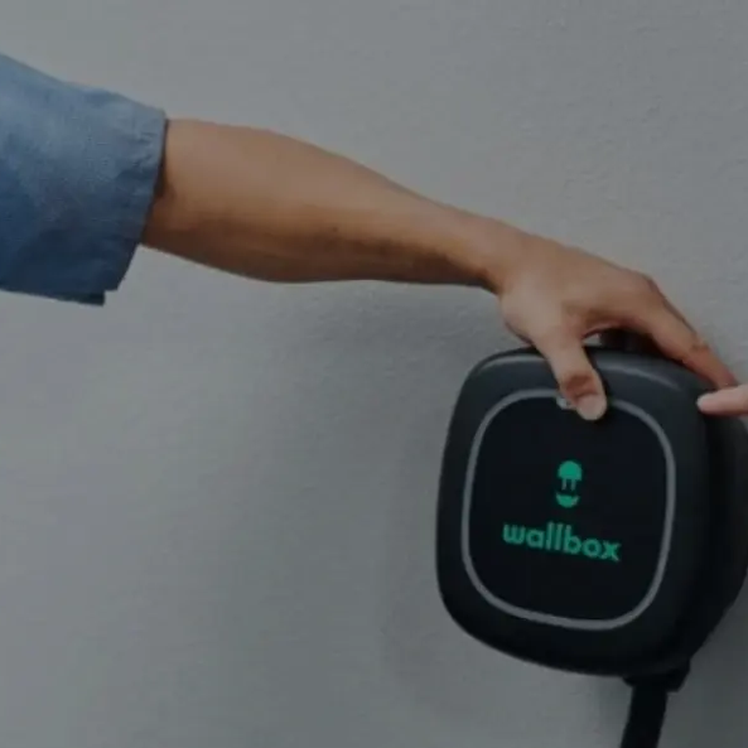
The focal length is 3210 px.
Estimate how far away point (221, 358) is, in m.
1.915
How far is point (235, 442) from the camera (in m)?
1.914
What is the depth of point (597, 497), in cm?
165.5
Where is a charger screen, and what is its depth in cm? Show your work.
Position in the image: (568, 511)
Edge pixels: (546, 397), (590, 621)
Span in the image = √((590 − 546)² + (621 − 397)²) = 228 px
True span ≈ 11.8 cm
Distance from the camera = focal length × true span / span in the image = 3210 × 11.8 / 228 = 166.1 cm
